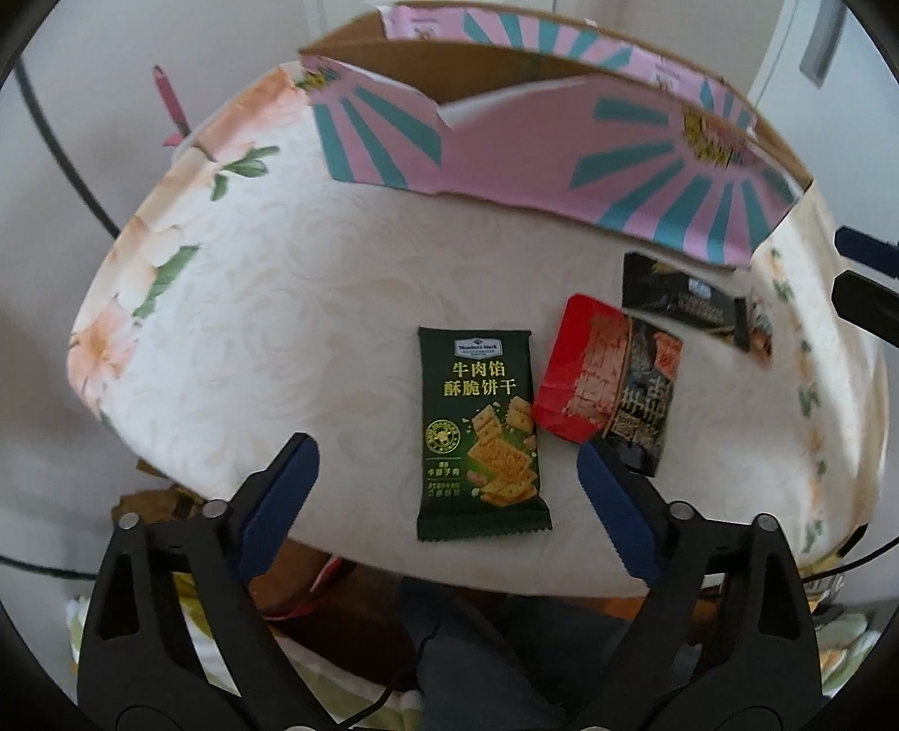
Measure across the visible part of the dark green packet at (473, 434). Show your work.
Physical size ≈ 4.5 cm
Edges: (422, 434), (535, 434)
Size in the image = 535 − 422 = 113 px
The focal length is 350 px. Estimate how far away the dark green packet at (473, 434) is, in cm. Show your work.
Distance from the camera = focal length × physical size ÷ size in the image = 350 × 4.5 ÷ 113 = 13.9 cm
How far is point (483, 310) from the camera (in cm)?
16.9
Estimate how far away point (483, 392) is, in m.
0.14
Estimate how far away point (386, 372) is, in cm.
15.4
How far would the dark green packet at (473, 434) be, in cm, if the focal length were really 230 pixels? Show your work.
Distance from the camera = focal length × physical size ÷ size in the image = 230 × 4.5 ÷ 113 = 9.2 cm
